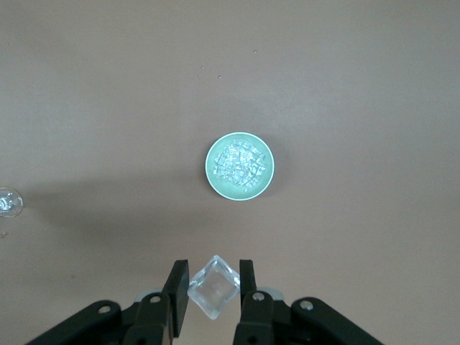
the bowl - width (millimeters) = 136
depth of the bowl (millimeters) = 575
